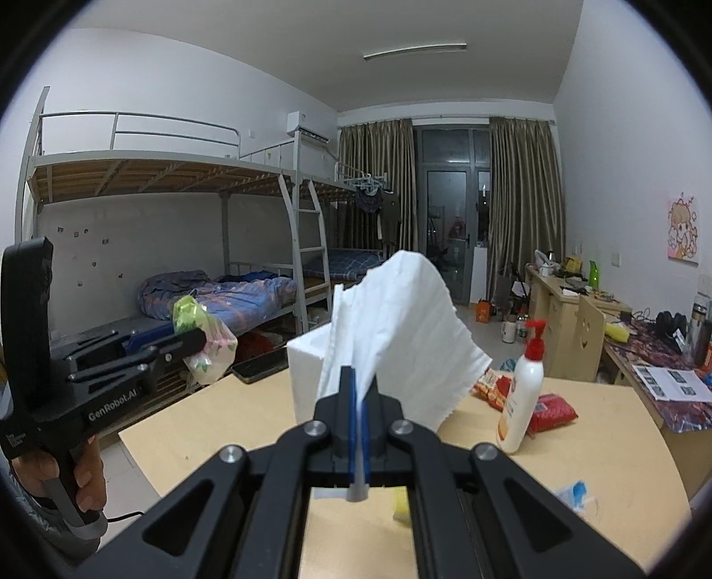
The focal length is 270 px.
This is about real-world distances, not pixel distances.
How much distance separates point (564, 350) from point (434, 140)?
328.0 cm

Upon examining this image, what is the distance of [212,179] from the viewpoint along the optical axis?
170.6 centimetres

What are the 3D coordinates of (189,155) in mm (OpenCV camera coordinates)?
(-882, -783, 1088)

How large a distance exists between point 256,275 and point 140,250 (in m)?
1.047

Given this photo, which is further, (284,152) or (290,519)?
(284,152)

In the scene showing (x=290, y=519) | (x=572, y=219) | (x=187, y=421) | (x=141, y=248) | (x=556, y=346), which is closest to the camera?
(x=290, y=519)

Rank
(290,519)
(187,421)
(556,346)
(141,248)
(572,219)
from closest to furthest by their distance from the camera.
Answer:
(290,519) → (187,421) → (556,346) → (141,248) → (572,219)

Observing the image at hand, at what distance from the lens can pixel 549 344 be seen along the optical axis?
1.465 metres

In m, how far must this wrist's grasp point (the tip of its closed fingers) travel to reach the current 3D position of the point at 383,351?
0.024

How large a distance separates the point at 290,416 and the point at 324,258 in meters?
1.840

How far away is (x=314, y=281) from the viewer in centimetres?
267.6

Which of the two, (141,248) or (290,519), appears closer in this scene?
(290,519)

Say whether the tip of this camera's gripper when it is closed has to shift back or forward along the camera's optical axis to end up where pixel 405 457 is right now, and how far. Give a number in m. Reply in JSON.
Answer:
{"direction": "back", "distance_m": 0.058}

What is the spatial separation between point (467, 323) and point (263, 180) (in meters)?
2.562

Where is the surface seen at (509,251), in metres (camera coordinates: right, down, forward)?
(1.921, -0.650, 2.998)

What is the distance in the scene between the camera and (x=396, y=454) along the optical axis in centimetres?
7.2

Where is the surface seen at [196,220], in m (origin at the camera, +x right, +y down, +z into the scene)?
(-1.458, -0.756, 2.098)

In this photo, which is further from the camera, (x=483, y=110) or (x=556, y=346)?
(x=483, y=110)

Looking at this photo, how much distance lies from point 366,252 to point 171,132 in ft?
9.254

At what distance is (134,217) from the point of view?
1.557m

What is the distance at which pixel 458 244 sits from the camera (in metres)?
3.494

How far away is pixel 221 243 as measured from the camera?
7.894 ft

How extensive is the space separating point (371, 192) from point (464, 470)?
119.68 inches

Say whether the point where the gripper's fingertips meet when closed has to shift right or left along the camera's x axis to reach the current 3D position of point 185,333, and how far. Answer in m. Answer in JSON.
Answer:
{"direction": "left", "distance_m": 0.120}

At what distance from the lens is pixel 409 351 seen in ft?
0.398

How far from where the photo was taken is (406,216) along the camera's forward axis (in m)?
3.554

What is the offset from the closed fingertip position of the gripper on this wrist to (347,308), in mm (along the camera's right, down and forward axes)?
(-5, -34, 3)
